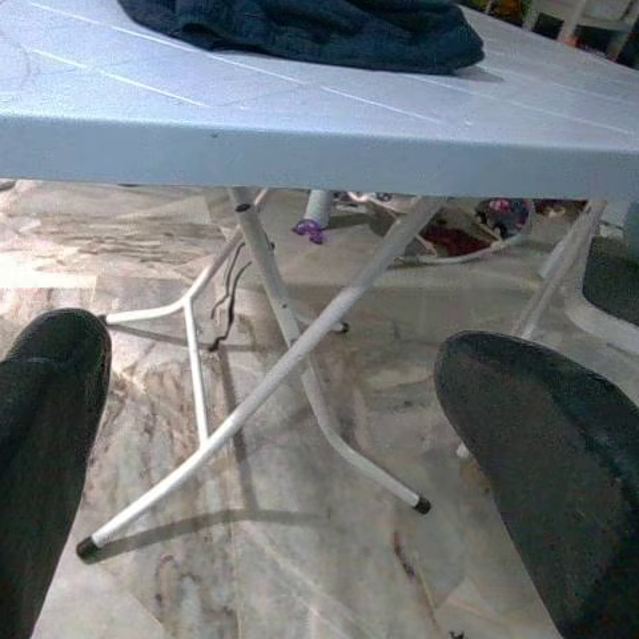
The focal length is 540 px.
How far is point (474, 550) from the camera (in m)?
0.952
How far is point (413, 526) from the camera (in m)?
0.971
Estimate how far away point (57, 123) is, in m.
0.318
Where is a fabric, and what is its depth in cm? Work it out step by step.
Pixel: (421, 36)
Edge pixels: (177, 37), (478, 37)
Size in the image = 478 - 177 = 301 px
True size ≈ 28.2 cm
Distance = focal length · true size / size in the image = 540 · 28.2 / 301 = 50.6 cm
